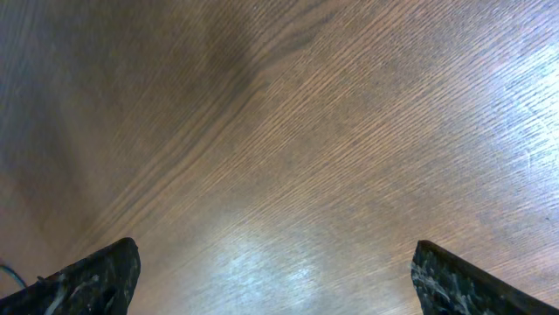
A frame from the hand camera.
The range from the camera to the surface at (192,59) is 0.211 m.
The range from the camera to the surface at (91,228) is 0.345 m.
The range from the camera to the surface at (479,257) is 0.217 m.
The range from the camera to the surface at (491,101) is 0.169 m.
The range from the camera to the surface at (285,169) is 0.230 m.
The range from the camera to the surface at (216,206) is 0.269 m.
